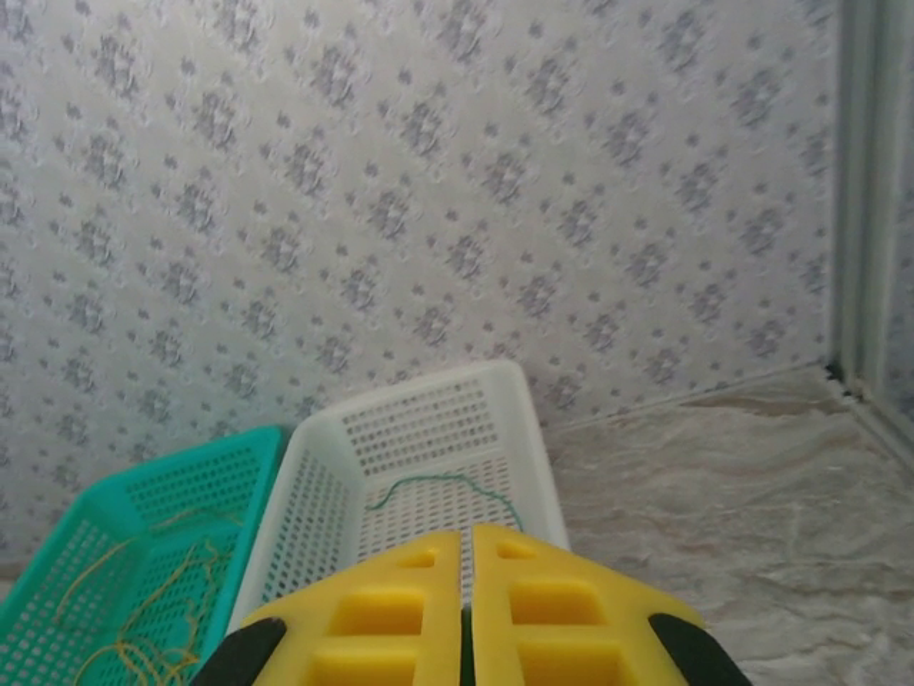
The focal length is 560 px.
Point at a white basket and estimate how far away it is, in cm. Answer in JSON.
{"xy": [464, 420], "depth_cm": 63.5}
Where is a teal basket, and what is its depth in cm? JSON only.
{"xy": [182, 513], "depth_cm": 67.6}
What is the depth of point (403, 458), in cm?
65.2
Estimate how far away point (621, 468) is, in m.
0.571
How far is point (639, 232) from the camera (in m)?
0.552
